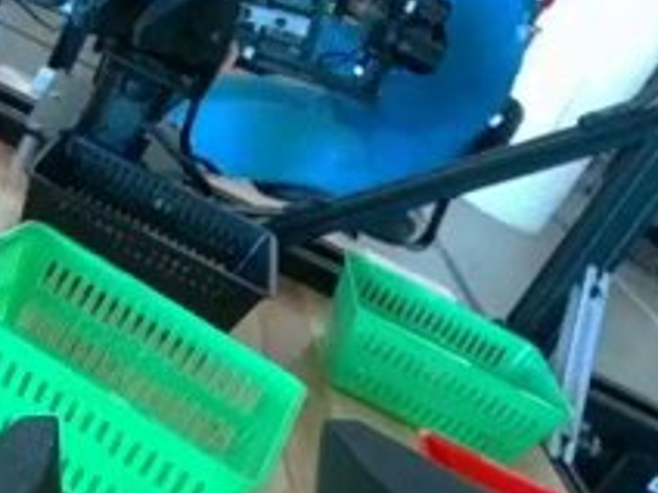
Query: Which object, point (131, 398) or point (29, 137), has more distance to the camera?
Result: point (29, 137)
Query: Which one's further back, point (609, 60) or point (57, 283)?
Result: point (609, 60)
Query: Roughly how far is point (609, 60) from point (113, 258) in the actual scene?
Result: 342.7 centimetres
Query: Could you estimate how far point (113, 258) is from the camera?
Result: 56.8 centimetres
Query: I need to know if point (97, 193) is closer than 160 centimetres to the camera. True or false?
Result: true
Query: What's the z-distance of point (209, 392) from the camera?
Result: 48.3 centimetres
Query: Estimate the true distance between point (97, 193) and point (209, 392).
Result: 22.3 centimetres
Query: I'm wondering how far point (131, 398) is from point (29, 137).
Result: 31.7 centimetres
